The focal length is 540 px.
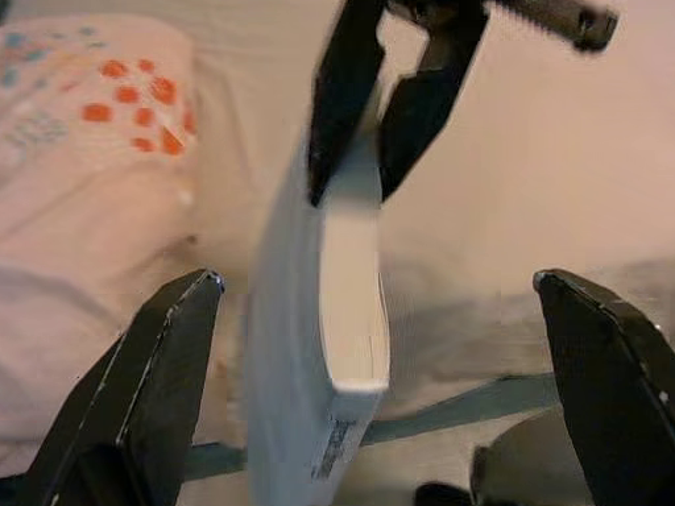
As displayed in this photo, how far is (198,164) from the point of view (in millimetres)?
685

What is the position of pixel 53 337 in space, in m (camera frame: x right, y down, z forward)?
(-0.235, 0.070, 0.454)

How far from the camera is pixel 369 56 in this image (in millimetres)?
157

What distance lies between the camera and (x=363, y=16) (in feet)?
0.520

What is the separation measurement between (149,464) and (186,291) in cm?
3.0

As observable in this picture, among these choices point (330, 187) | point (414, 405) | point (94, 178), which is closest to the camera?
point (330, 187)

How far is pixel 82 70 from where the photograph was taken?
61.6cm

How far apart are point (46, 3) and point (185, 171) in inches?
21.31

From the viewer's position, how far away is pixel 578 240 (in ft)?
1.983

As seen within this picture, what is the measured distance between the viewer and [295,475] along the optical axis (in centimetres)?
16.8

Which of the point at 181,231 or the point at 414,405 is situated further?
the point at 414,405

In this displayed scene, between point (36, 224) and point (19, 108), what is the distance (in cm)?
16.1

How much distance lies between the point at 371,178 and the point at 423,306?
1.403 feet

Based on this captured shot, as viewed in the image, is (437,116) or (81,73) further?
(81,73)

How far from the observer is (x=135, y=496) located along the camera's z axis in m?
0.073

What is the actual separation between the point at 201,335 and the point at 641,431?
0.071m

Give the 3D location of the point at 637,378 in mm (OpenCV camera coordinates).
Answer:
(42, 18, 78)

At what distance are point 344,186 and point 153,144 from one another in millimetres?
486

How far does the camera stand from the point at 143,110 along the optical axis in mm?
607

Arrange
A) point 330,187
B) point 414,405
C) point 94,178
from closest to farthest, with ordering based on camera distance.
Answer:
point 330,187, point 94,178, point 414,405

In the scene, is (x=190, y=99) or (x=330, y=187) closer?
(x=330, y=187)

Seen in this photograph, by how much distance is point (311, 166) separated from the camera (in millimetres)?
163

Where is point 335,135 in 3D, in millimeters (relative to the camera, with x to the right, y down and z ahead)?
(-1, -34, 157)
